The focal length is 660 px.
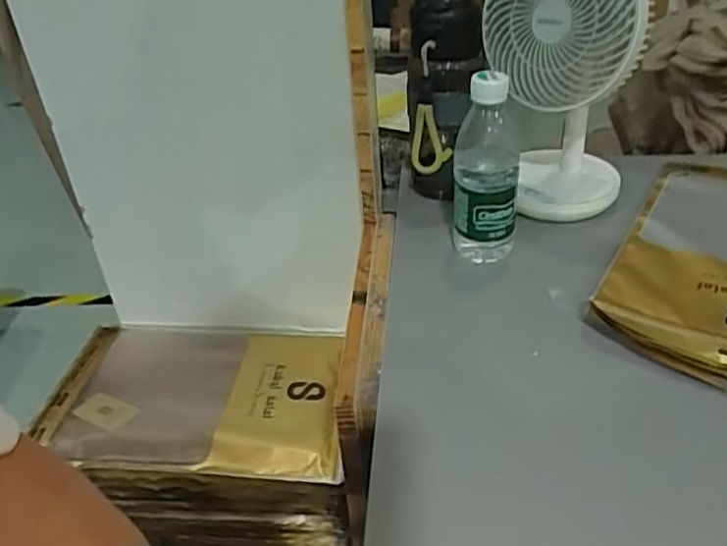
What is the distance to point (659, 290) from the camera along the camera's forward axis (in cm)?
55.7

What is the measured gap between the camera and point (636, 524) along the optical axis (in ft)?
1.427

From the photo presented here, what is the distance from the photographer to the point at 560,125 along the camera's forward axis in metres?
0.687

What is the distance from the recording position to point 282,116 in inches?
24.54

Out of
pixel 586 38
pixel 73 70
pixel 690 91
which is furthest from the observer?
pixel 690 91

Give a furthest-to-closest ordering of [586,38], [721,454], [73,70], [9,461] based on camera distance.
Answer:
[73,70] > [586,38] > [721,454] > [9,461]

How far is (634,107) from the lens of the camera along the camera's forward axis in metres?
1.031

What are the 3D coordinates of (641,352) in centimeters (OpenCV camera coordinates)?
(22.3, 6.3, 51.4)

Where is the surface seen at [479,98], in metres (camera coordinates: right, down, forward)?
(0.101, -0.151, 0.564)

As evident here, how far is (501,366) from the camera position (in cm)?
53.1

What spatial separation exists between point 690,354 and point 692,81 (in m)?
0.527

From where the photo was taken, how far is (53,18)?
2.418 feet

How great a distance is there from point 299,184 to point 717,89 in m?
0.561

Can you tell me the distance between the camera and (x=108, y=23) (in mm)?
707

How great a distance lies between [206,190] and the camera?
781mm

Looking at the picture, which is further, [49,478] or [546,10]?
[546,10]

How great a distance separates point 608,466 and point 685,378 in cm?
9.8

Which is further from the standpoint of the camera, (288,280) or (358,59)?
(288,280)

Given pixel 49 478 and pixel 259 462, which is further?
pixel 259 462

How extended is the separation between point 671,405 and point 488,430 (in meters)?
0.141

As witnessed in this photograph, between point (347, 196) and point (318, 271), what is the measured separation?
14.4 cm

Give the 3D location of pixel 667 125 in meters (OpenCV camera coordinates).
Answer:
(0.491, -0.239, 1.031)

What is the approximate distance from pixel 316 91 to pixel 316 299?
0.342 meters
